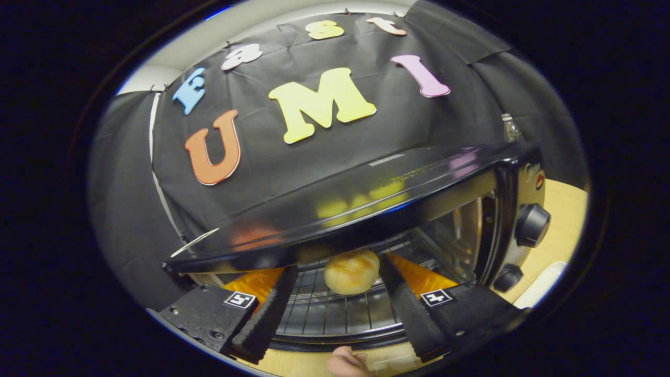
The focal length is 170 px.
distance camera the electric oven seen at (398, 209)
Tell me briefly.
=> 7 cm, roughly.
